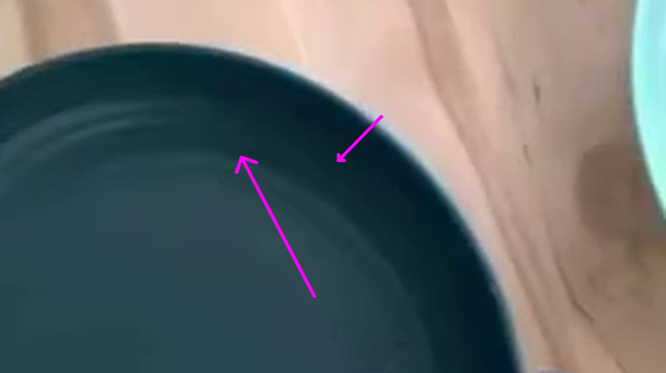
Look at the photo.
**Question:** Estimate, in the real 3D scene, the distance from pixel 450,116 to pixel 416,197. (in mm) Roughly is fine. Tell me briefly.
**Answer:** The Euclidean distance from pixel 450,116 to pixel 416,197 measures 38 mm.

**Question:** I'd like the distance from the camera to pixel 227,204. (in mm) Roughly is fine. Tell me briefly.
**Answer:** From the lens, pixel 227,204 is about 227 mm away.

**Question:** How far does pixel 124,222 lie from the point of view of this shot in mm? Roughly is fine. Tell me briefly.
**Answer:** Pixel 124,222 lies at roughly 235 mm from the camera.

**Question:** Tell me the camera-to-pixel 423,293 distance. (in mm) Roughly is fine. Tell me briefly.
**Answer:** In camera coordinates, pixel 423,293 has a depth of 205 mm.

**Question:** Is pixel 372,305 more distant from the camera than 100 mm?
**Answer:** yes

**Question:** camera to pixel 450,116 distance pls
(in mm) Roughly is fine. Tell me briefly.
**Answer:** Looking through the camera, pixel 450,116 is about 223 mm away.

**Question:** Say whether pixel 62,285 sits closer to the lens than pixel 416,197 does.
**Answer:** no

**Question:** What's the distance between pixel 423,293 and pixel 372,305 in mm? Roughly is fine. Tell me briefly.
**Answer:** As the crow flies, pixel 423,293 to pixel 372,305 is 17 mm.

